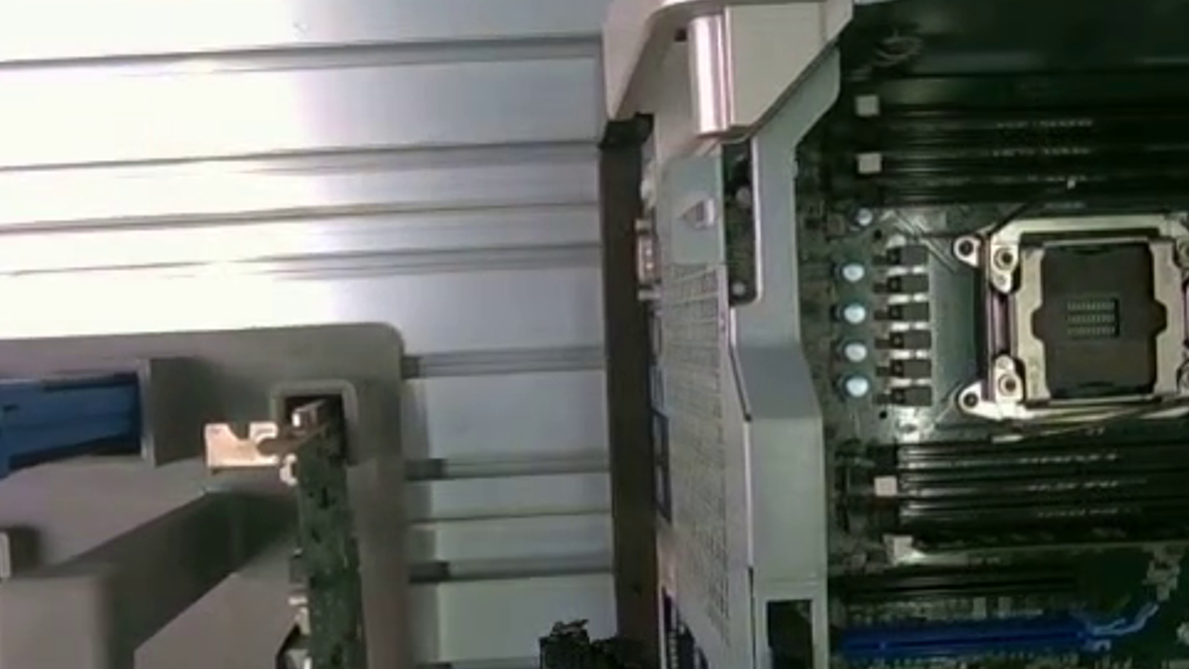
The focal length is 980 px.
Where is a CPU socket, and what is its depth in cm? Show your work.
Position in the image: (1098, 335)
Edge pixels: (1087, 219), (1094, 419)
Size in pixels = sqrt((1094 - 1087)^2 + (419 - 219)^2) = 200 px
Real size: about 7.4 cm
Distance from the camera = focal length * real size / size in pixels = 980 * 7.4 / 200 = 36.3 cm
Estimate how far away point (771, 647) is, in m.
0.210
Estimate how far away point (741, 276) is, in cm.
22.3
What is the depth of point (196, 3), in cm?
36.9
